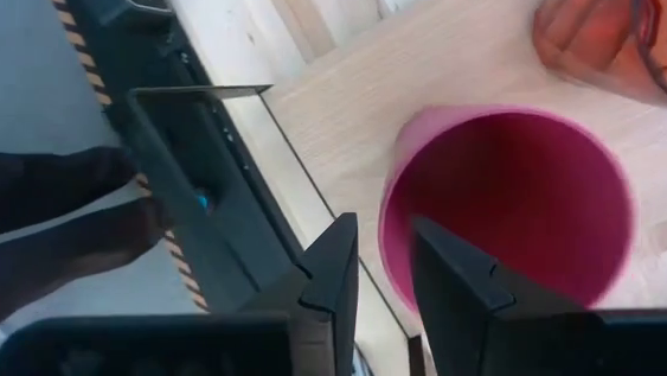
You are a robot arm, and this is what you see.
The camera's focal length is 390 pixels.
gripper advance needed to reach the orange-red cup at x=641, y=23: 3.0 cm.
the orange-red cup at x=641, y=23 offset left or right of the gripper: Right 7.8 cm.
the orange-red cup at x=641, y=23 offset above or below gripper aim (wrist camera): Up 5.5 cm.
